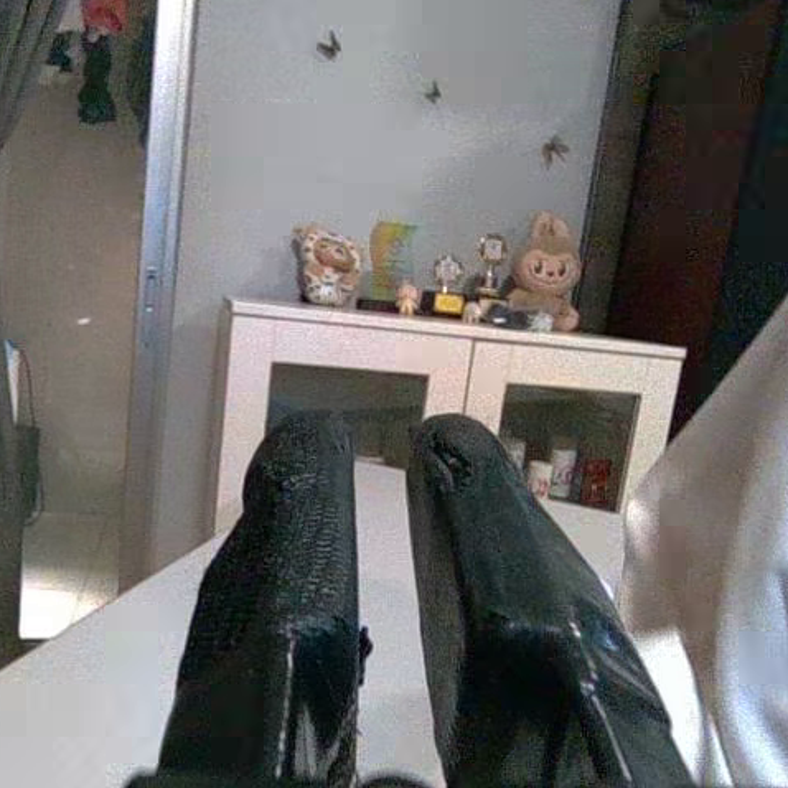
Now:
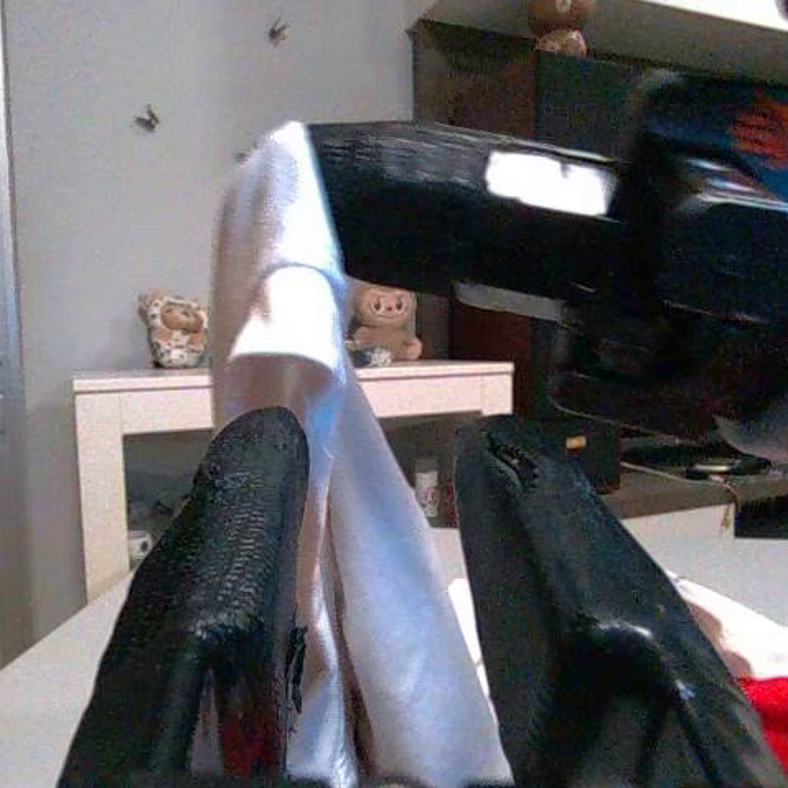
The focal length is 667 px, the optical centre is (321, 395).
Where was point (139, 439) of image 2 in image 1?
[285, 369]
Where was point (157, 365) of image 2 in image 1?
[304, 299]
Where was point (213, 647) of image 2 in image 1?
on the gripper
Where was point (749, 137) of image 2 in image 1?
out of view
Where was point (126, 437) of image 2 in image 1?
[274, 365]
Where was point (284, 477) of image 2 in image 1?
on the gripper
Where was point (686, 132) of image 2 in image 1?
moved
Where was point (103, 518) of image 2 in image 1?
[240, 441]
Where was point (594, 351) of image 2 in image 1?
moved
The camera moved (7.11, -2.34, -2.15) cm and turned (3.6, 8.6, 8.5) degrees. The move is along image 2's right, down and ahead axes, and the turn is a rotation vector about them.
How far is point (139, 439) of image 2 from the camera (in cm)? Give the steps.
Same point in image 1: (285, 369)
Lens distortion: small
With the camera's turn undone = (285, 369) rotated by (-3.6, -8.6, -8.5) degrees = (183, 424)
Shift in x = 183 - 139 = 44 px
Pixels from centre = 183 - 321 = -138 px
Depth = (focal length · move right - pixels from centre · move ahead) / shift = (667 · 7.11 - (-138) · (-2.15)) / 44 = (4742.37 - 296.7) / 44 = 4445.67 / 44 = 101.0 cm
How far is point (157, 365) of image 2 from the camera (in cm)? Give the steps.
Same point in image 1: (304, 299)
Lens distortion: small
With the camera's turn undone = (304, 299) rotated by (-3.6, -8.6, -8.5) degrees = (192, 351)
Shift in x = 192 - 157 = 35 px
Pixels from centre = 192 - 321 = -129 px
Depth = (focal length · move right - pixels from centre · move ahead) / shift = (667 · 7.11 - (-129) · (-2.15)) / 35 = (4742.37 - 277.35) / 35 = 4465.02 / 35 = 127.6 cm
